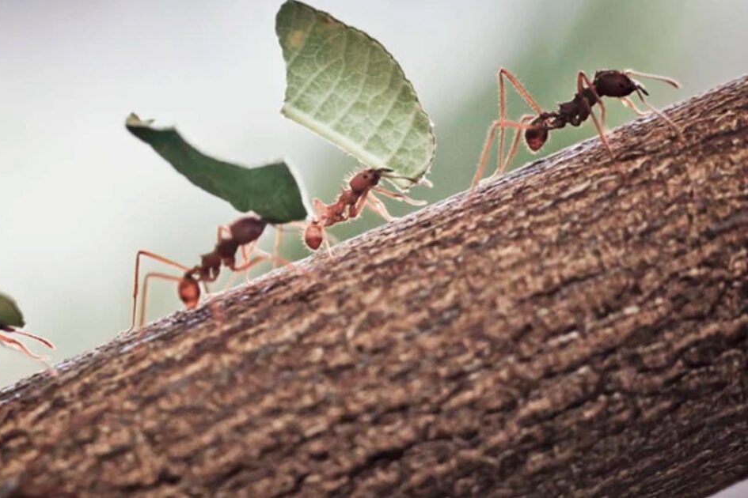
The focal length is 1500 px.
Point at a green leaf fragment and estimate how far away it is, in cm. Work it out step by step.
Pixel: (227, 176)
Opposite edges: (125, 125), (305, 213)
Apparent size = sqrt((305 - 125)^2 + (213 - 125)^2) = 200 px
Actual size: about 1.2 cm
Distance from the camera = focal length * actual size / apparent size = 1500 * 1.2 / 200 = 9.0 cm
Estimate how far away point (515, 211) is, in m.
0.088
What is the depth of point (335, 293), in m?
0.086
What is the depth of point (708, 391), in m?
0.083
